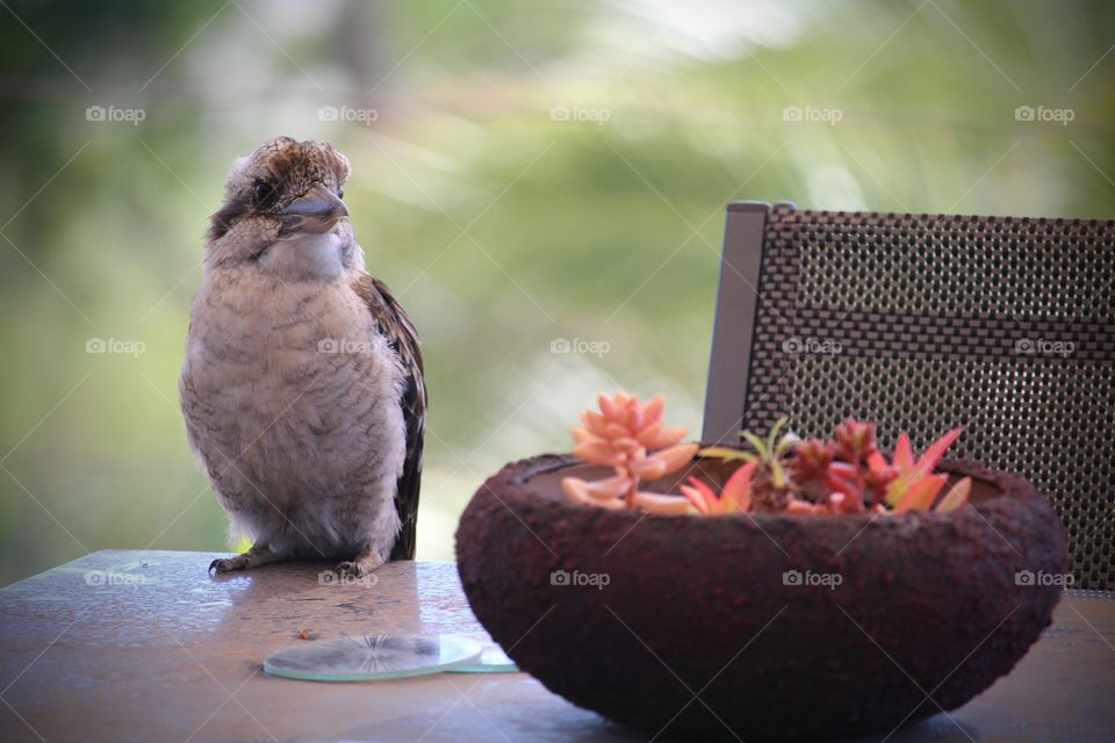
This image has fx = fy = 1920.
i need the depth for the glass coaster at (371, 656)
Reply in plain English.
Somewhere near 80cm.
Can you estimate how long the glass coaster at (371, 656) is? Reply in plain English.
I'd guess 9cm.
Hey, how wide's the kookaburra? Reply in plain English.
Looks like 14cm.
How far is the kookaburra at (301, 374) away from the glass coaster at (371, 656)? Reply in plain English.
Looks like 35cm.
